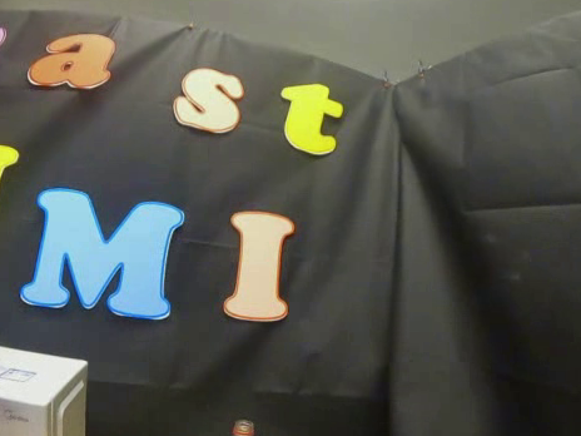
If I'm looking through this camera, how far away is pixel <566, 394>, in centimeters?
The estimated depth of pixel <566, 394> from the camera is 53.1 centimeters.

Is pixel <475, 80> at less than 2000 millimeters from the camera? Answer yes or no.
yes

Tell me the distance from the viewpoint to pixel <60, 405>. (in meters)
Relative to the camera, pixel <60, 405> sits at a depth of 0.429 meters.

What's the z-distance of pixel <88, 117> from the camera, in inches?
In this image, the depth of pixel <88, 117> is roughly 37.2 inches.

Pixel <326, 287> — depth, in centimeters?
In this image, the depth of pixel <326, 287> is roughly 103.1 centimeters.

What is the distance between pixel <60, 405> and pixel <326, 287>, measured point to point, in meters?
As the crow flies, pixel <60, 405> to pixel <326, 287> is 0.735 meters.

